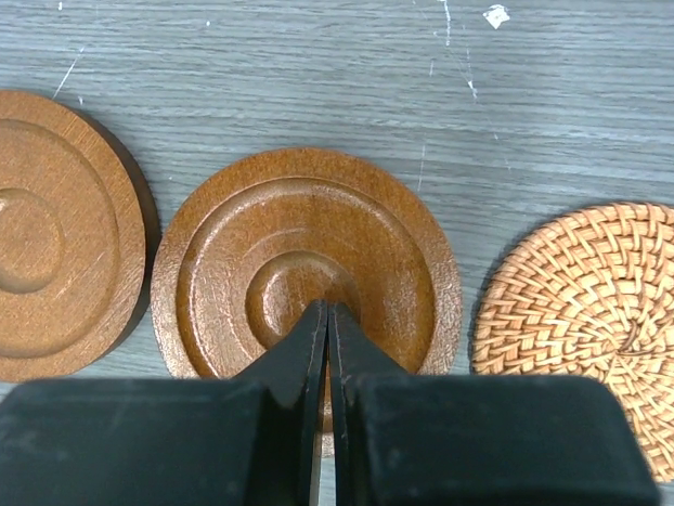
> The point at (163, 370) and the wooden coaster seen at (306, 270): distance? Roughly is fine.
7 centimeters
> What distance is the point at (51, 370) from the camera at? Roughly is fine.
16 centimeters
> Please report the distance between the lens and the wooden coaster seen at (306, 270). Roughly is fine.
15 centimeters
